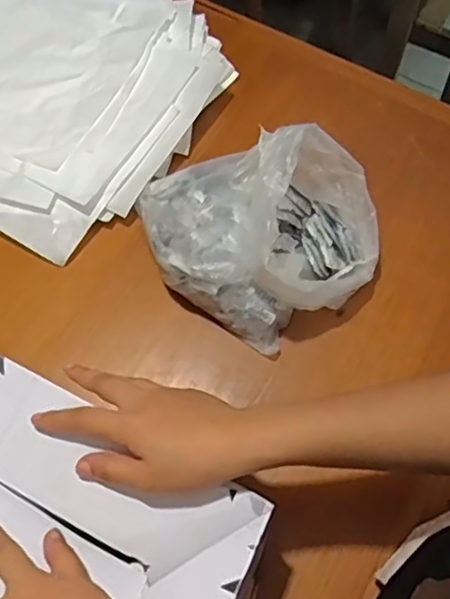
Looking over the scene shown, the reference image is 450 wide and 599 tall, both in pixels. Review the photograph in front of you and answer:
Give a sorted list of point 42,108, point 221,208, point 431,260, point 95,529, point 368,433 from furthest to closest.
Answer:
point 42,108 → point 431,260 → point 221,208 → point 95,529 → point 368,433

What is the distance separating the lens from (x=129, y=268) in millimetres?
628

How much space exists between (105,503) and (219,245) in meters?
0.22

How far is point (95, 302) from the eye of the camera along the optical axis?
0.62m

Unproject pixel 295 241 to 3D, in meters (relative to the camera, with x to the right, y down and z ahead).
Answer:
(0.069, -0.056, 0.596)

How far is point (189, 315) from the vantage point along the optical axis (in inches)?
23.73

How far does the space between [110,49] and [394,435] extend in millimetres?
550

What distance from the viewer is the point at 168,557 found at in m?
0.43

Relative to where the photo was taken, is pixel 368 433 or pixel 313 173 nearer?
pixel 368 433

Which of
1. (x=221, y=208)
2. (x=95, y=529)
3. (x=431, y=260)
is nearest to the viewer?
(x=95, y=529)

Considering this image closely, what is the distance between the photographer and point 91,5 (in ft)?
2.43

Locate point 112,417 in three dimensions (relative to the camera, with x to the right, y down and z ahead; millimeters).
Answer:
(-74, 77, 433)

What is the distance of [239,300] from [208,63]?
0.30m

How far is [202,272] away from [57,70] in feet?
1.11

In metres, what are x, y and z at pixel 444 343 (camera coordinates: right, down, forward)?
(0.208, 0.042, 0.587)

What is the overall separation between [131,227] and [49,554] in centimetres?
32.2

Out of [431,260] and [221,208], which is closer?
[221,208]

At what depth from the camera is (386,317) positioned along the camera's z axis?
1.971 feet

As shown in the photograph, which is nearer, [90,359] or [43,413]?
[43,413]

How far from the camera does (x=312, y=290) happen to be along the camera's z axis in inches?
21.42

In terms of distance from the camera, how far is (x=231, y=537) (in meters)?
0.42

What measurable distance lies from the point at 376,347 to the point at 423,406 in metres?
0.20

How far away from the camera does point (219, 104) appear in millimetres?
728
